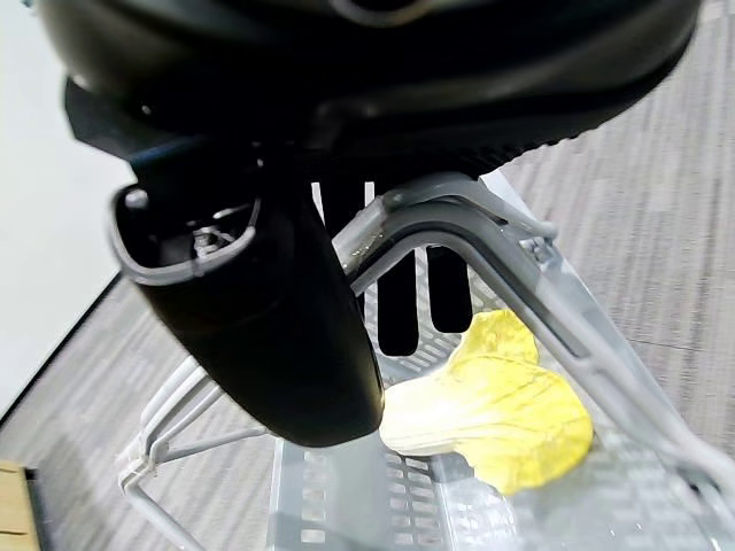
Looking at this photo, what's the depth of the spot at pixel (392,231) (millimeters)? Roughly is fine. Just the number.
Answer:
81
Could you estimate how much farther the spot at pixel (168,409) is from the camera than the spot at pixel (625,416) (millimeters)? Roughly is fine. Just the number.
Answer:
53
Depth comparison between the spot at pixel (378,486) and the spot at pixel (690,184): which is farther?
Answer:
spot at pixel (690,184)
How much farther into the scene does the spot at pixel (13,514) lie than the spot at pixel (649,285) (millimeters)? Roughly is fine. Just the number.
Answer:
576
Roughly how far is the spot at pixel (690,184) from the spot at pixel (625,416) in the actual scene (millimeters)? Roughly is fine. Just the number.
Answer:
863
